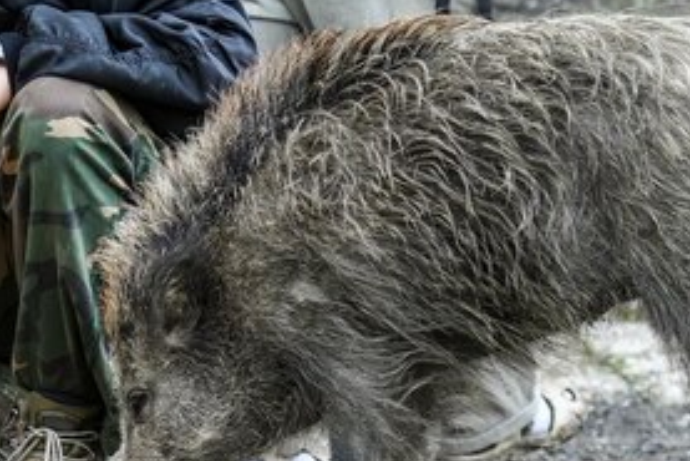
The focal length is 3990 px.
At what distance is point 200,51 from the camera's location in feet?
22.8

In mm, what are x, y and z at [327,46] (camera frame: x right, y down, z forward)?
(-30, -314, 6800)

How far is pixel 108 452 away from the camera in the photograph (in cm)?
712

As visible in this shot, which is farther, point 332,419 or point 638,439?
point 638,439

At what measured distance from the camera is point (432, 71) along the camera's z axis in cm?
670

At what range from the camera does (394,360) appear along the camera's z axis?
21.4 ft

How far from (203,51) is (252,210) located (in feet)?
1.70

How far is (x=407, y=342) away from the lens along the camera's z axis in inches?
258

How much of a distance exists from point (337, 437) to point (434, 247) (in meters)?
0.35

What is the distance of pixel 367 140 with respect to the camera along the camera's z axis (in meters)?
6.59

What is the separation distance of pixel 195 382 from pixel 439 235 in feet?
1.58

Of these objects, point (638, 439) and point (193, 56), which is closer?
point (193, 56)

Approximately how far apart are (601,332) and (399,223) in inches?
191

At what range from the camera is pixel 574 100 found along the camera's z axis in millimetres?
6535

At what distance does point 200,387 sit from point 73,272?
1.04 feet

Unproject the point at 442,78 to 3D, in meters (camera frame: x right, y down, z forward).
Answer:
(0.16, -0.25, 6.68)

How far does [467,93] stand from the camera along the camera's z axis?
6.63m

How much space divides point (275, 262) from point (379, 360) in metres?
0.23

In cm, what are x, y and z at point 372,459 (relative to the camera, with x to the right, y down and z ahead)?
(4, 37, 653)

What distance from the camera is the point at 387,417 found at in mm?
6538

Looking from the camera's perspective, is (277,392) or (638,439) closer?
(277,392)
